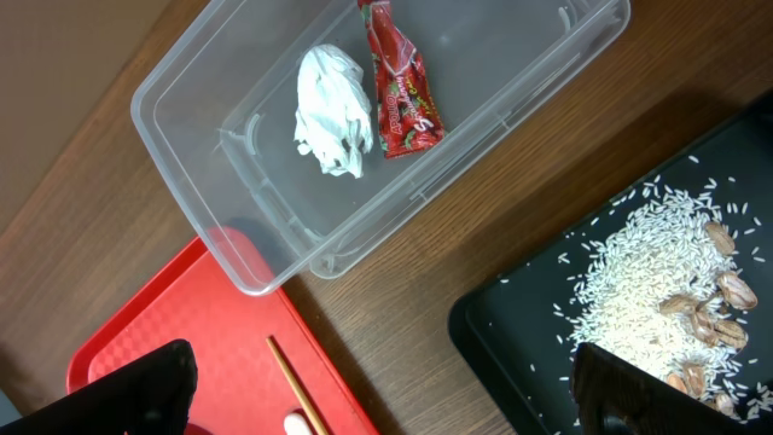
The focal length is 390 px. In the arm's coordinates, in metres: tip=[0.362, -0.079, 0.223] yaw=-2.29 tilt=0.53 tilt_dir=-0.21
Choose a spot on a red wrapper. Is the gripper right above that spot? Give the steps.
Red wrapper: pixel (412, 132)
Going straight down, the gripper lands at: (464, 268)
Error right in the picture ≈ -0.036 m
Error up in the picture ≈ 0.105 m
Picture right, in the arm's axes = (cos(yaw), sin(yaw)) = (cos(-2.29), sin(-2.29)) = (-0.659, -0.752)
Picture up, in the arm's axes = (-sin(yaw), cos(yaw)) = (0.752, -0.659)
Move = error right × picture right + error up × picture up = -0.036 × (-0.659, -0.752) + 0.105 × (0.752, -0.659) = (0.103, -0.042) m
New position = tip + move = (0.362, -0.079) + (0.103, -0.042) = (0.465, -0.121) m
Distance to move = √(0.103² + (-0.042)²) = 0.111 m
Lined up (within 0.02 m)? 0.111 ≥ 0.02, so no
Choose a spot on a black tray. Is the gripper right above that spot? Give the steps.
Black tray: pixel (505, 326)
Going straight down, the gripper lands at: (464, 268)
Error right in the picture ≈ 0.032 m
Error up in the picture ≈ -0.045 m
Picture right, in the arm's axes = (cos(yaw), sin(yaw)) = (cos(-2.29), sin(-2.29)) = (-0.659, -0.752)
Picture up, in the arm's axes = (-sin(yaw), cos(yaw)) = (0.752, -0.659)
Move = error right × picture right + error up × picture up = 0.032 × (-0.659, -0.752) + (-0.045) × (0.752, -0.659) = (-0.055, 0.006) m
New position = tip + move = (0.362, -0.079) + (-0.055, 0.006) = (0.307, -0.073) m
Distance to move = √((-0.055)² + 0.006²) = 0.055 m
Lined up (within 0.02 m)? 0.055 ≥ 0.02, so no
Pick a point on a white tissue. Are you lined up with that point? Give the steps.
White tissue: pixel (333, 104)
Going straight down, the gripper lands at: (464, 268)
Error right in the picture ≈ -0.099 m
Error up in the picture ≈ 0.131 m
Picture right, in the arm's axes = (cos(yaw), sin(yaw)) = (cos(-2.29), sin(-2.29)) = (-0.659, -0.752)
Picture up, in the arm's axes = (-sin(yaw), cos(yaw)) = (0.752, -0.659)
Move = error right × picture right + error up × picture up = -0.099 × (-0.659, -0.752) + 0.131 × (0.752, -0.659) = (0.164, -0.012) m
New position = tip + move = (0.362, -0.079) + (0.164, -0.012) = (0.526, -0.091) m
Distance to move = √(0.164² + (-0.012)²) = 0.164 m
Lined up (within 0.02 m)? 0.164 ≥ 0.02, so no
